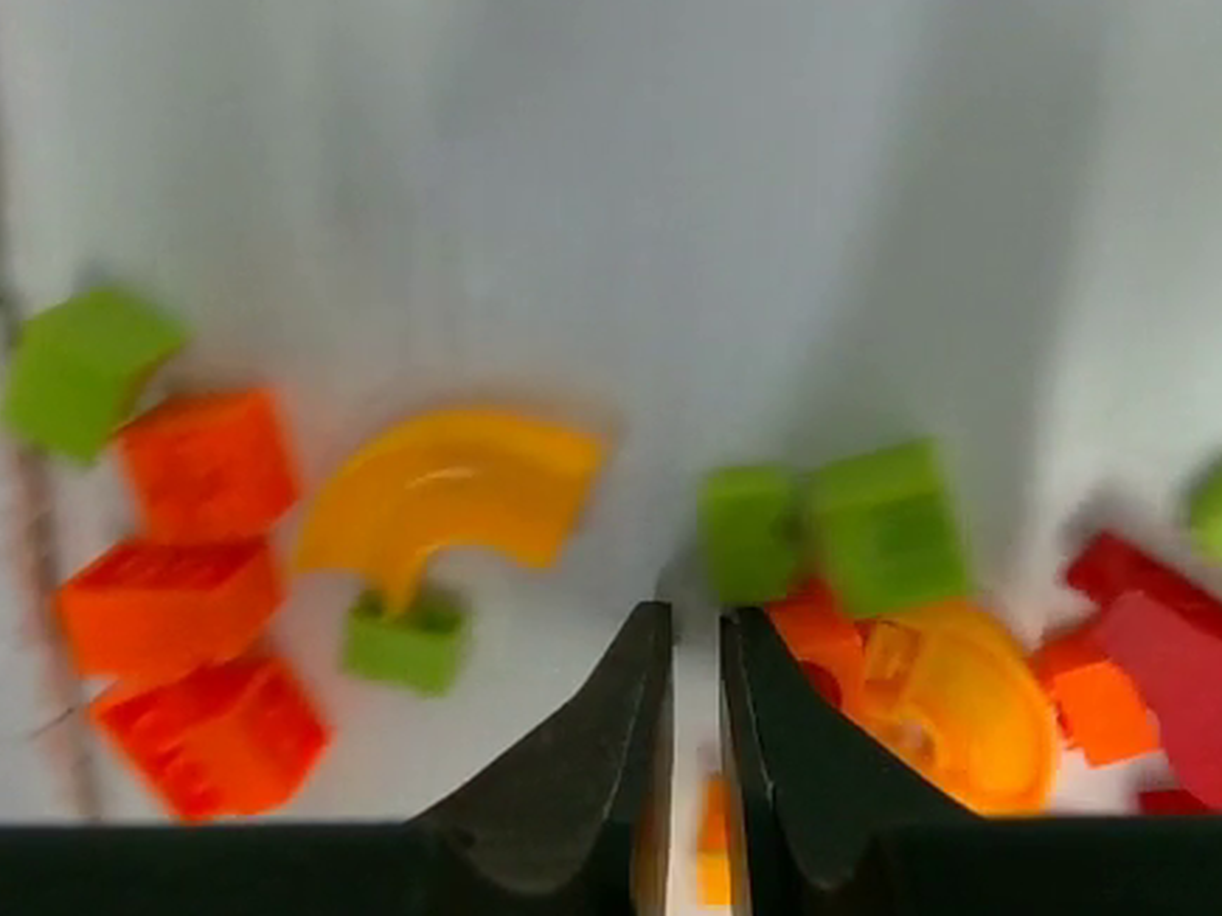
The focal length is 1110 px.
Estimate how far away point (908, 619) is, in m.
0.140
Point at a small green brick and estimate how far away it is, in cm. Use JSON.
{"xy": [88, 355], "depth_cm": 13.0}
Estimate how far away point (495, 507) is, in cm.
14.0
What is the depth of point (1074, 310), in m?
0.127
